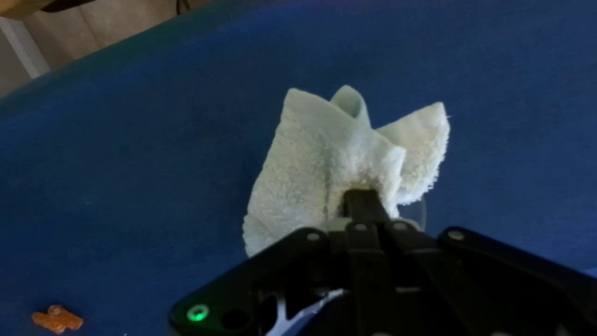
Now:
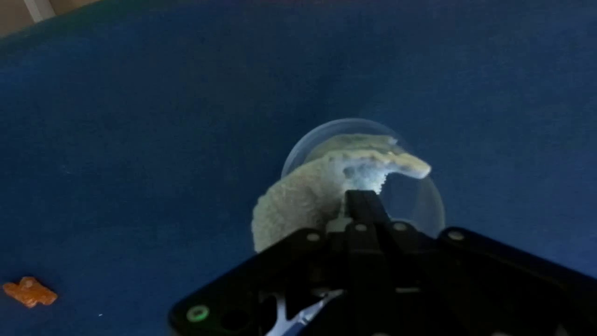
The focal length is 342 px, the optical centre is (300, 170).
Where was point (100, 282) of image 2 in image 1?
[123, 303]
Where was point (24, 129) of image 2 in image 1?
[45, 167]
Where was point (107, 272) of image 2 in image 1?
[130, 293]
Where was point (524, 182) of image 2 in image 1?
[499, 173]
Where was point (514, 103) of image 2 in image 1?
[482, 104]
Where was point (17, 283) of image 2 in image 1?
[45, 312]
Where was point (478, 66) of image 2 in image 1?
[447, 75]
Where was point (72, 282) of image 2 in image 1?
[96, 305]
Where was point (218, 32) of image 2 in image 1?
[216, 65]
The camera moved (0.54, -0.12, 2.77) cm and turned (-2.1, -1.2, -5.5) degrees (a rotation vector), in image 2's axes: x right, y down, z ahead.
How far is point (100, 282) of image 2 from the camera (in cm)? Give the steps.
Same point in image 1: (123, 303)
Lens distortion: small
Corrected for the turn = (123, 303) rotated by (2.1, 1.2, 5.5) degrees = (123, 271)
Shift in x = 123 - 100 = 23 px
Pixels from centre = 123 - 300 = -177 px
Depth = (focal length * move right - pixels from centre * move ahead) / shift = (342 * 0.54 - (-177) * 2.77) / 23 = (184.68 - (-490.29)) / 23 = 674.97 / 23 = 29.3 cm
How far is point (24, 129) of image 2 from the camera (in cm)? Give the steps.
Same point in image 1: (45, 167)
Lens distortion: small
Corrected for the turn = (45, 167) rotated by (2.1, 1.2, 5.5) degrees = (57, 131)
Shift in x = 57 - 24 = 33 px
Pixels from centre = 57 - 300 = -243 px
Depth = (focal length * move right - pixels from centre * move ahead) / shift = (342 * 0.54 - (-243) * 2.77) / 33 = (184.68 - (-673.11)) / 33 = 857.79 / 33 = 26.0 cm
